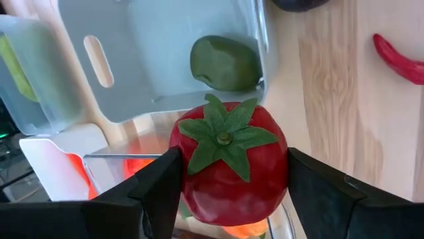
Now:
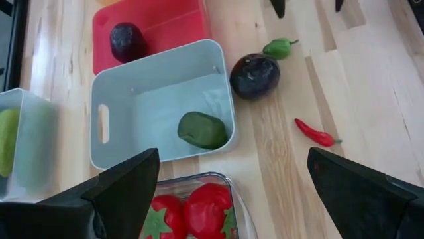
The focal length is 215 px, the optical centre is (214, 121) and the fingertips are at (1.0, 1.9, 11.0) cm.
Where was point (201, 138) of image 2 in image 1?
[220, 81]
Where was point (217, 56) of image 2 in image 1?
out of view
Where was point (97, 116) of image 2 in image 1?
[85, 52]
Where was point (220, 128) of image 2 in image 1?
[247, 62]
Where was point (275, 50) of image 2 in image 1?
out of view
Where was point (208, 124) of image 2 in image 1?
[227, 61]
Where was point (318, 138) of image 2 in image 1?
[408, 71]
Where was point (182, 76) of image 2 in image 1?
out of view
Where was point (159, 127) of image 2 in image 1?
[170, 57]
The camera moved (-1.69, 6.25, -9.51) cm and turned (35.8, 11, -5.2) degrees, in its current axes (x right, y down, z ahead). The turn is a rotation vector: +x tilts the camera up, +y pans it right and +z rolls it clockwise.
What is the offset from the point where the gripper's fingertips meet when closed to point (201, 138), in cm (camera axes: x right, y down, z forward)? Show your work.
Same point in image 1: (220, 81)
Lens distortion: small
Without the rotation = (220, 81) rotated by (-35.8, -11, 5.2) degrees = (173, 222)
Disparity in y = 222 - 138 = 84 px
Pixels from centre = 222 - 121 = 101 px
Depth = (focal length × move down - pixels from centre × move ahead) / disparity = (215 × 6.25 - 101 × (-9.51)) / 84 = (1343.75 - (-960.51)) / 84 = 2304.26 / 84 = 27.4 cm
Right of the camera = (x - centre x) × depth / focal length = (201 - 214) × 27.4 / 215 = -1.7 cm
Down from the camera = (y - centre y) × depth / focal length = (138 - 121) × 27.4 / 215 = 2.2 cm
From the fingertips = (right, down, depth) - fingertips = (-1.7, 2.2, 27.4) - (1.0, 1.9, 11.0) = (-2.7, 0.3, 16.4) cm
Between the fingers? no
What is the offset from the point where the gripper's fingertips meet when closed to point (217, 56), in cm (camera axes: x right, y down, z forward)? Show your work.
Same point in image 1: out of view, so can't triangulate
Depth by eye ≈ 28.6 cm
Right of the camera = (x - centre x) × depth / focal length = (217 - 214) × 28.6 / 215 = 0.4 cm
Down from the camera = (y - centre y) × depth / focal length = (56 - 121) × 28.6 / 215 = -8.6 cm
From the fingertips = (right, down, depth) - fingertips = (0.4, -8.6, 28.6) - (1.0, 1.9, 11.0) = (-0.6, -10.5, 17.6) cm
Between the fingers? no
